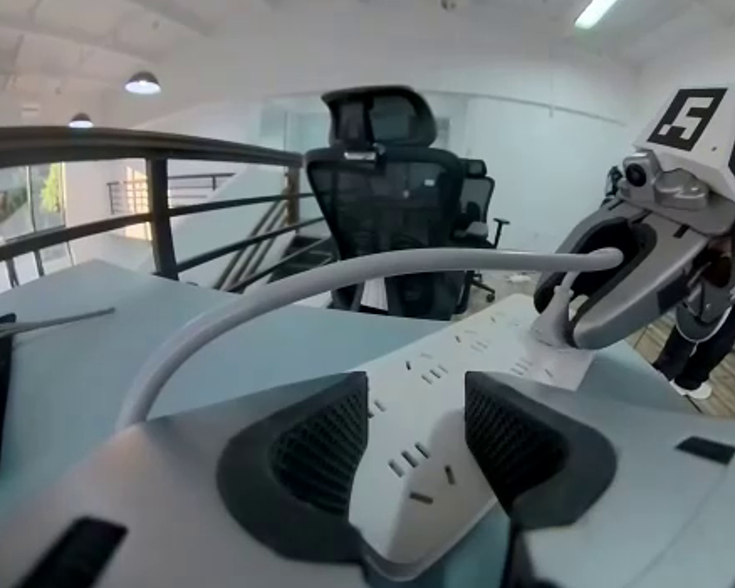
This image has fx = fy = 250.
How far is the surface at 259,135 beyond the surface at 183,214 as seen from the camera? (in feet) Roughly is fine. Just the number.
9
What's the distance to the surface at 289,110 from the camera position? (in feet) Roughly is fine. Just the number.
15
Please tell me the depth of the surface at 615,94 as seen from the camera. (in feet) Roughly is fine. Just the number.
6
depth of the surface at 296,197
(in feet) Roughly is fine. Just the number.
5
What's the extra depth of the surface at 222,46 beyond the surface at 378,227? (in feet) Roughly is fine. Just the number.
7
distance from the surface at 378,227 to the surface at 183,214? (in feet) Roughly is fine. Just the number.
2
